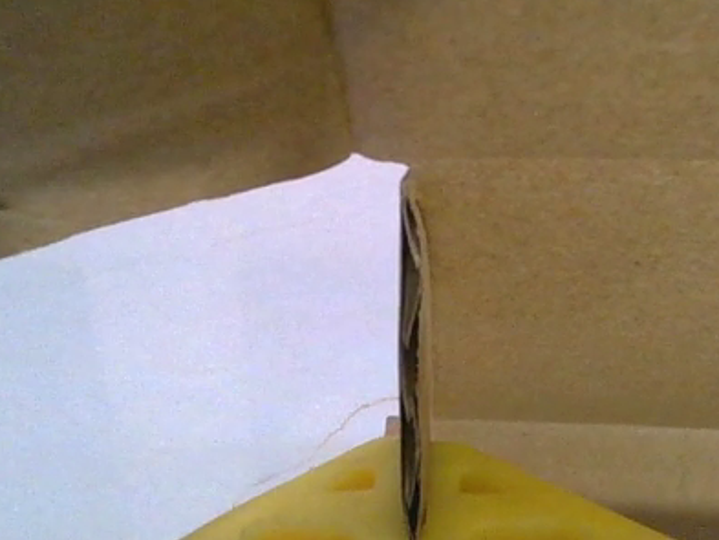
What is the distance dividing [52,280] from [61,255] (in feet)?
0.074

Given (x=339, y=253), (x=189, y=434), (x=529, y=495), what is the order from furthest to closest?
(x=339, y=253) → (x=189, y=434) → (x=529, y=495)

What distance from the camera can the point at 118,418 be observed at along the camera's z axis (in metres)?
0.280

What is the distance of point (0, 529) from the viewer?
9.40 inches

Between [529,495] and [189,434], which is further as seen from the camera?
[189,434]

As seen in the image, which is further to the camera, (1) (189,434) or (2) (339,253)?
(2) (339,253)

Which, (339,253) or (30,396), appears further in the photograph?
(339,253)

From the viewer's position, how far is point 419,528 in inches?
2.81

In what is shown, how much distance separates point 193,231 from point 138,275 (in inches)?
1.83

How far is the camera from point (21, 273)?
35.8 cm

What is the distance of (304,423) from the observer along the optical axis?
0.910 feet

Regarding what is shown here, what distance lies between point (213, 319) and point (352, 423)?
0.090 metres

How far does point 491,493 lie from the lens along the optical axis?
0.079 metres

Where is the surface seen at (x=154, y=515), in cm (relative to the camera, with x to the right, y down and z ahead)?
(-6.6, 7.9, 24.3)

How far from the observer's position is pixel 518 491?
0.078 metres

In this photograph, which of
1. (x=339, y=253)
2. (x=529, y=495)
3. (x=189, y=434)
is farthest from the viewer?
(x=339, y=253)

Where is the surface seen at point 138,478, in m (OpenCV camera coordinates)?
(-0.075, 0.071, 0.256)

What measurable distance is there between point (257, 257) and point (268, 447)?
0.129 meters

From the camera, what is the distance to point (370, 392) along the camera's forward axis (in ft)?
0.951

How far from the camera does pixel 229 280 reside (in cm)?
35.6

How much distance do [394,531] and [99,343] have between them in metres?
0.269

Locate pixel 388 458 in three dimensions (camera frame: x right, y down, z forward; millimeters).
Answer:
(4, 22, 87)

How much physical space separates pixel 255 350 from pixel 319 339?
0.091ft
